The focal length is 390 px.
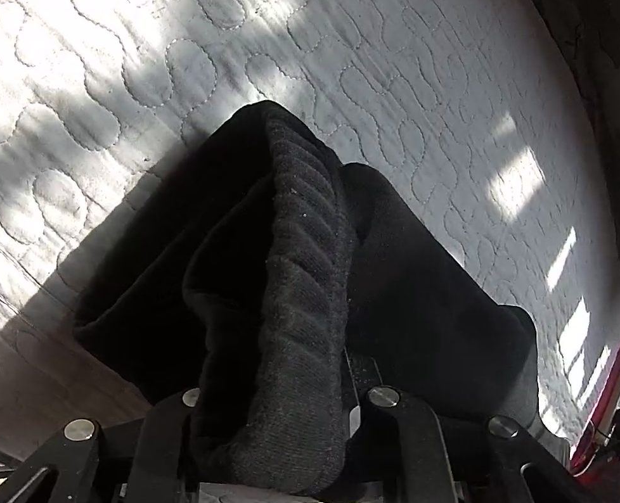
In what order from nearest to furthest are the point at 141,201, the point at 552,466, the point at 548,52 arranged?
the point at 552,466 → the point at 141,201 → the point at 548,52

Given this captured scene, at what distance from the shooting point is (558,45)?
316 millimetres

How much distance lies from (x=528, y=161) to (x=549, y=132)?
0.062 metres

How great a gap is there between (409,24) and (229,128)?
129 millimetres

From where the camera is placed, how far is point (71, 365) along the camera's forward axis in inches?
4.78

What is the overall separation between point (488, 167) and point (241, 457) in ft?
0.740

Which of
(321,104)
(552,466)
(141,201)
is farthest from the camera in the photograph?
(321,104)

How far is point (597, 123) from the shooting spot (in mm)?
375

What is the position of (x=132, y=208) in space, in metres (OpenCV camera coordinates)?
(-0.058, -0.014, 0.119)

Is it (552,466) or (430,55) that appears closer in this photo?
(552,466)

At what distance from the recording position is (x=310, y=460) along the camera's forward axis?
6.7 cm

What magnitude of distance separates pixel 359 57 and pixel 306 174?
95 millimetres

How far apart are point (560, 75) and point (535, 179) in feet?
0.509

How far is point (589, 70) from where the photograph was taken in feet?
1.069

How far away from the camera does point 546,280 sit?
28.8cm

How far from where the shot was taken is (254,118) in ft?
0.374

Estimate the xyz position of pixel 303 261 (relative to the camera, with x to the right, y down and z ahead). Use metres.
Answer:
(-0.001, 0.002, 0.087)

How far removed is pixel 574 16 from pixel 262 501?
49.6cm

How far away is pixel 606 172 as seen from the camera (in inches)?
16.38

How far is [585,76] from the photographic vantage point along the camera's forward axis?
13.20 inches

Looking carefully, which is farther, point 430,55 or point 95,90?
point 430,55

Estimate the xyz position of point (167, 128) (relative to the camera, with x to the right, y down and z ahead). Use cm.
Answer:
(-4.7, -4.0, 11.9)
